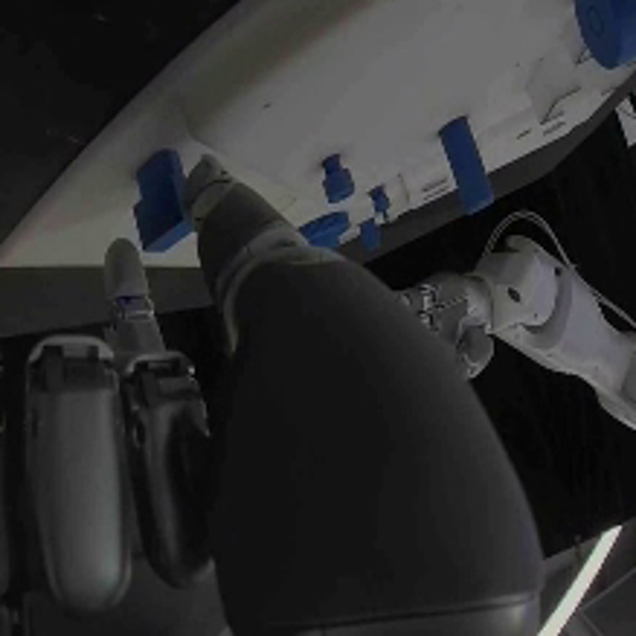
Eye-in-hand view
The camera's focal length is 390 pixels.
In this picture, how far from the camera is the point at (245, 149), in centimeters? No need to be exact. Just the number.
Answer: 12
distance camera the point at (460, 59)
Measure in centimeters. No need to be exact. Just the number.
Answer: 13
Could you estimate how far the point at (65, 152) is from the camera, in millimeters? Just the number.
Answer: 109
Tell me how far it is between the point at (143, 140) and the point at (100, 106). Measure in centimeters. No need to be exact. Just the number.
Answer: 2
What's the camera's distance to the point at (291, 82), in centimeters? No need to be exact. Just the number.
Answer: 10
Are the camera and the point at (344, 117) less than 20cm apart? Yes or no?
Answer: Yes
